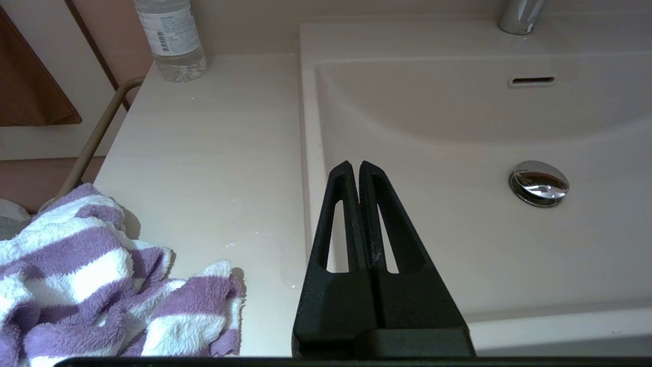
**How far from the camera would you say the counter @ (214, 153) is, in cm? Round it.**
38

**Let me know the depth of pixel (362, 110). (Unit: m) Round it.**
0.45

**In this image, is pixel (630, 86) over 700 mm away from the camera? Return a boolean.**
false

